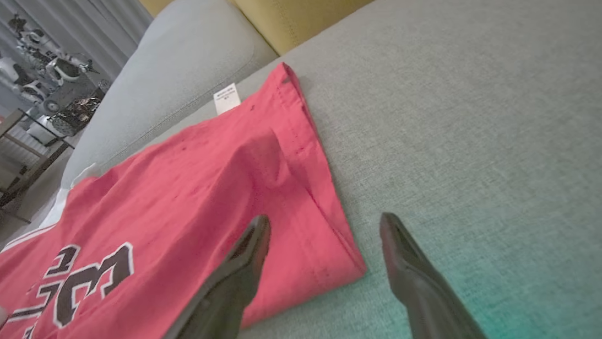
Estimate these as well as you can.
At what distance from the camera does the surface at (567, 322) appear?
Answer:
8 centimetres from the camera.
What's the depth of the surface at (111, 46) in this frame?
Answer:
Around 315 centimetres.
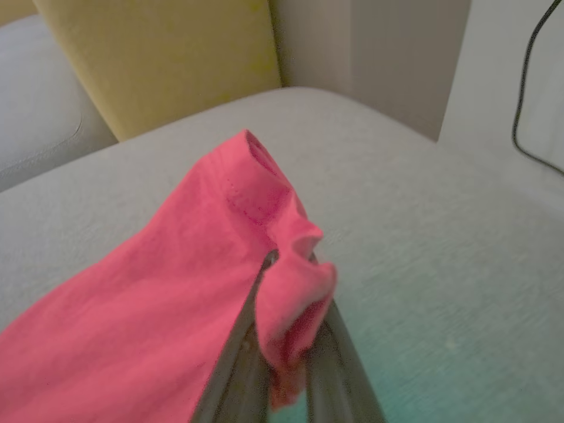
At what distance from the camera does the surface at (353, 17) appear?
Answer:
38 centimetres from the camera.
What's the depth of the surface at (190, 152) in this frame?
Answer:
Around 29 centimetres.
